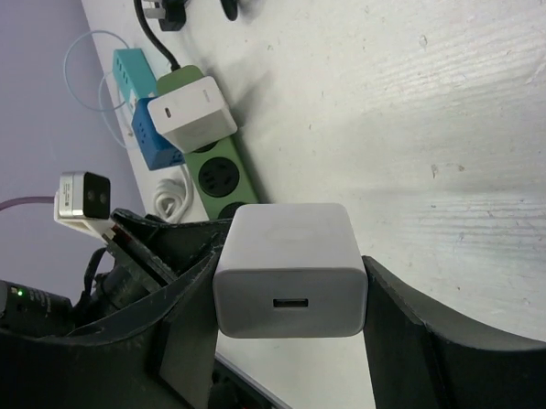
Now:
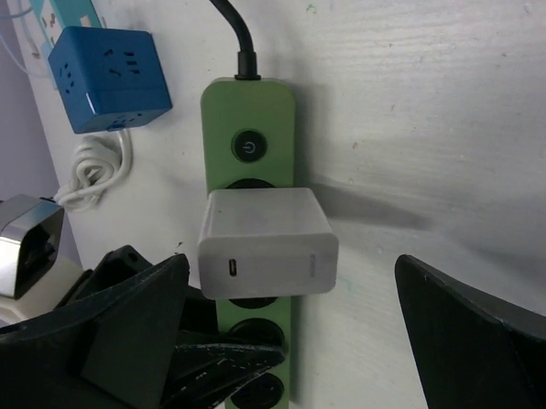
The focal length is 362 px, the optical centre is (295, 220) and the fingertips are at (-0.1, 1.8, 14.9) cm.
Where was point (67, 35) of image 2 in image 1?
[139, 104]
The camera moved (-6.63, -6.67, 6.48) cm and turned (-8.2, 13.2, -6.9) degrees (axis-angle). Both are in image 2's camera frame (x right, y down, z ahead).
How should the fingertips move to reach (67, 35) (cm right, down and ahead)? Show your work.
Same point in image 1: (139, 104)
Lens distortion: small
With the camera's turn undone = (139, 104) rotated by (8.2, -13.2, 6.9) degrees = (34, -6)
Disparity in y = -6 - 35 = -41 px
Pixels from centre = -6 - 220 = -226 px
Depth = (focal length * move down - pixels from centre * move ahead) / disparity = (362 * (-6.67) - (-226) * 6.48) / (-41) = (-2414.54 - (-1464.48)) / (-41) = -950.06 / (-41) = 23.2 cm
Right of the camera ~ -14.8 cm
Down from the camera ~ -12.1 cm
Offset = (right, down, depth) - fingertips = (-14.8, -12.1, 23.2) - (-0.1, 1.8, 14.9) = (-14.7, -13.9, 8.3) cm
Between the fingers? no
